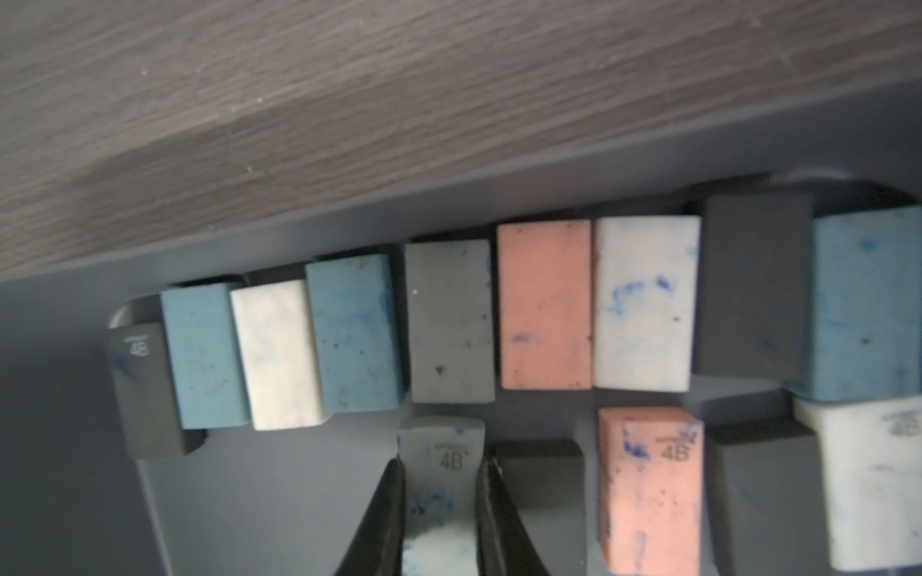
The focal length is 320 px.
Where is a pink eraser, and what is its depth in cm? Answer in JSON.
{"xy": [542, 250], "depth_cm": 8.8}
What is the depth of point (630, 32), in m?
0.091
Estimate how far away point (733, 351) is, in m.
0.085
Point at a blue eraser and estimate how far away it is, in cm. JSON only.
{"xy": [350, 293], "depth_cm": 9.7}
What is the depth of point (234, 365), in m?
0.104
